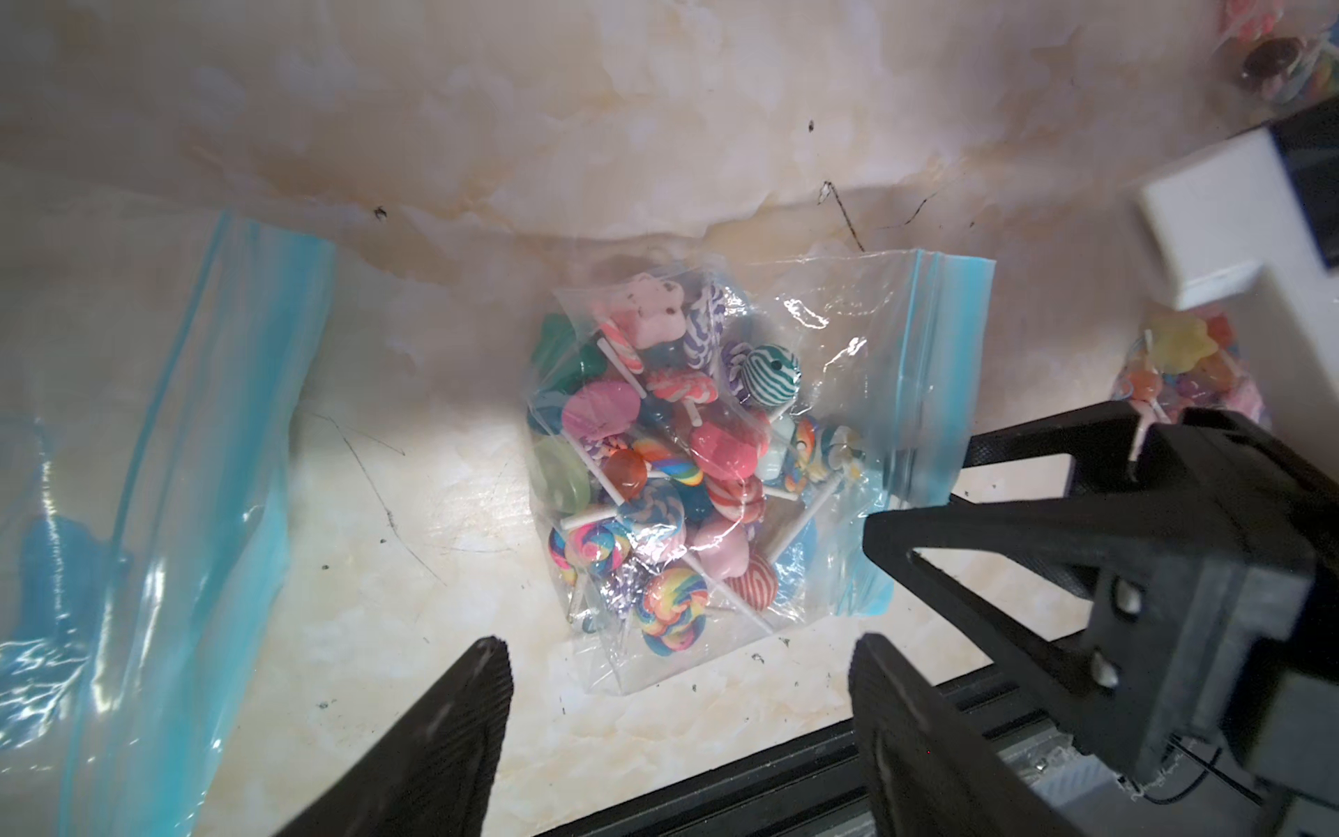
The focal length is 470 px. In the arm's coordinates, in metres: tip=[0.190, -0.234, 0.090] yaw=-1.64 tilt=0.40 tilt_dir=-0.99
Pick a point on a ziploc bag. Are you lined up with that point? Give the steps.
Ziploc bag: pixel (755, 402)
Spot straight below the gripper: (614, 532)
Offset right in the picture ≈ 0.049 m
Offset up in the picture ≈ 0.036 m
Picture right, in the arm's axes = (cos(yaw), sin(yaw)) = (cos(-1.64), sin(-1.64)) = (-0.069, -0.998)
Picture up, in the arm's axes = (-sin(yaw), cos(yaw)) = (0.998, -0.069)
Move = offset right · picture right + offset up · picture up = 0.049 · (-0.069, -0.998) + 0.036 · (0.998, -0.069) = (0.033, -0.051) m
New position = tip + move = (0.190, -0.234) + (0.033, -0.051) = (0.223, -0.285) m
Distance to move = √(0.033² + (-0.051)²) = 0.061 m
Lined up (within 0.02 m)? 0.061 ≥ 0.02, so no
